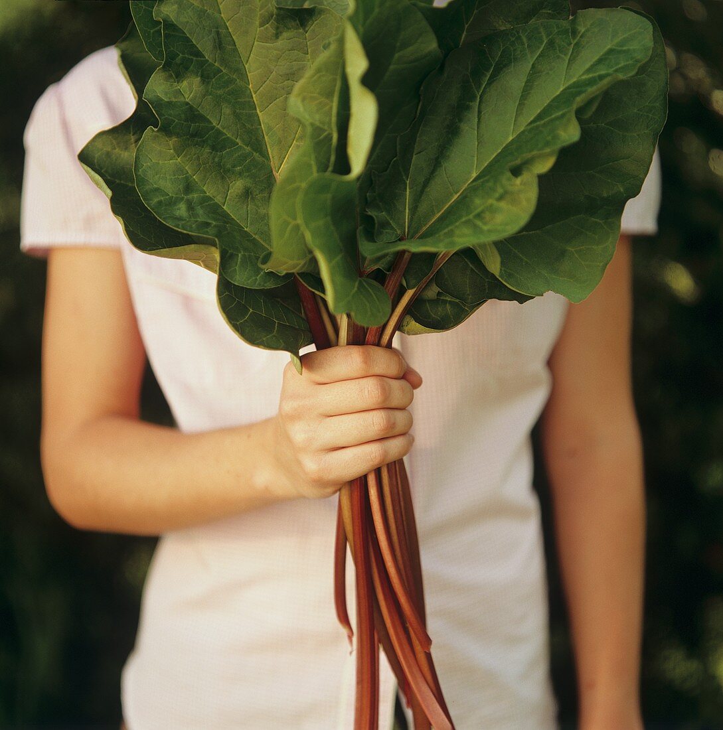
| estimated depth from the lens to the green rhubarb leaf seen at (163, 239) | 0.888 metres |
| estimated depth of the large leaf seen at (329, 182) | 0.778 metres |
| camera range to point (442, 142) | 0.869 metres |
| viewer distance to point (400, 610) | 0.946 metres |
